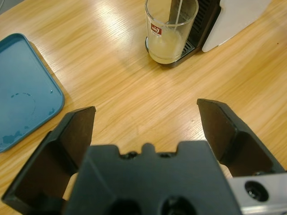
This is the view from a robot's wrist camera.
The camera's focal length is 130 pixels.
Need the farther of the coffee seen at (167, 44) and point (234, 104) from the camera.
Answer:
point (234, 104)
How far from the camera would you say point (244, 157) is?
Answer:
7.3 centimeters
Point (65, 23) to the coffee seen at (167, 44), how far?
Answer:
27.0 centimeters
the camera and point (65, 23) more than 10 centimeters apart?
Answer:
yes
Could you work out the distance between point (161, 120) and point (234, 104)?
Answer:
14.4 centimeters
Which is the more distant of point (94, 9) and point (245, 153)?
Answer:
point (94, 9)
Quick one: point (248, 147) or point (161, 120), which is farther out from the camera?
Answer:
point (161, 120)
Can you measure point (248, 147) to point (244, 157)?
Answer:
0.7 centimeters
